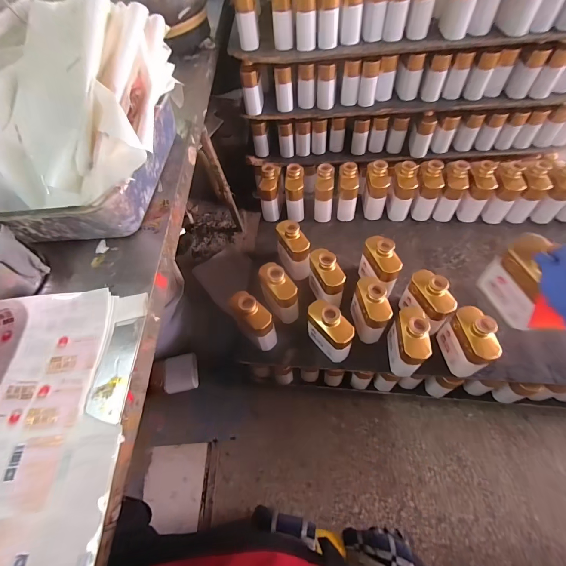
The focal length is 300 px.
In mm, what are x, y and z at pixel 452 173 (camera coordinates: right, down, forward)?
(468, -303, 843)

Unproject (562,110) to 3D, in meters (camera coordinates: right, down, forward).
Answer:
(0.937, -0.578, 1.021)

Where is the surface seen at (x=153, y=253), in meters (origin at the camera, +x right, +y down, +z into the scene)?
(-0.219, -0.049, 0.515)

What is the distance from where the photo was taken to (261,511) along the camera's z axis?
0.527 m

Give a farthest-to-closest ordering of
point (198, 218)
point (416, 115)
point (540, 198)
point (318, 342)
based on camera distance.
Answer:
1. point (198, 218)
2. point (416, 115)
3. point (540, 198)
4. point (318, 342)

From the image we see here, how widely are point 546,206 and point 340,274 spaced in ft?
2.169

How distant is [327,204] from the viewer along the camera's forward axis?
903 millimetres

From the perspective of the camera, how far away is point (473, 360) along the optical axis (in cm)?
60.7

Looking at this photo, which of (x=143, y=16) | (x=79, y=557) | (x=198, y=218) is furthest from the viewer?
(x=198, y=218)

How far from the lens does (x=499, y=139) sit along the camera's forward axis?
108.3 centimetres

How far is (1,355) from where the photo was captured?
45.5 cm

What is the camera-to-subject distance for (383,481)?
0.833 meters

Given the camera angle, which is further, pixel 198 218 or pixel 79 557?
pixel 198 218

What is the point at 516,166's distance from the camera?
0.809 metres

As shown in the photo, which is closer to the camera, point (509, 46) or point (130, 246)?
point (130, 246)

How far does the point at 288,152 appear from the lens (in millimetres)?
1136

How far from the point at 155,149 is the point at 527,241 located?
64.2 cm

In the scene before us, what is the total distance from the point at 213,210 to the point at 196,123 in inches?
25.29

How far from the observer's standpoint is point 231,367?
0.985 metres

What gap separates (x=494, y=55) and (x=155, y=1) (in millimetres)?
968

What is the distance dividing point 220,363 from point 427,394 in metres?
0.620

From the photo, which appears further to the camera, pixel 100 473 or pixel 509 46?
pixel 509 46

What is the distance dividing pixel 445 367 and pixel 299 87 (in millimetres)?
920
